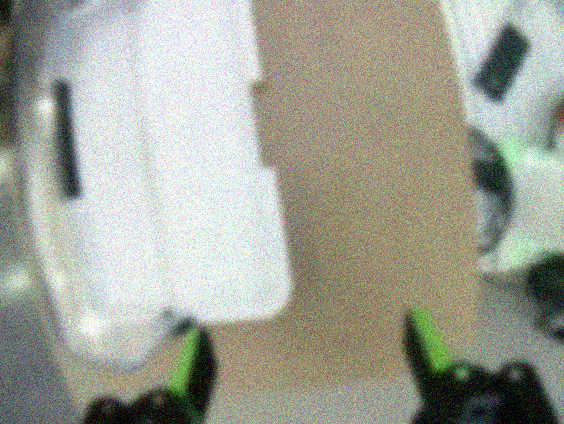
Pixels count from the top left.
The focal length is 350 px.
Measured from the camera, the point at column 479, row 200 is 52.0 centimeters away.
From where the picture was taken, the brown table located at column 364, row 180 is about 41.4 centimeters away.
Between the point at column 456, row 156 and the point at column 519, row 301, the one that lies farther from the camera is the point at column 519, row 301.
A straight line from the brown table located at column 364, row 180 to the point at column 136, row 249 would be 30.4 centimeters long.
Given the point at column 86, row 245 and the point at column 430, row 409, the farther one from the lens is the point at column 86, row 245.
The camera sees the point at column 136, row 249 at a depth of 43.8 centimeters.
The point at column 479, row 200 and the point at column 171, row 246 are 47.7 centimeters apart.
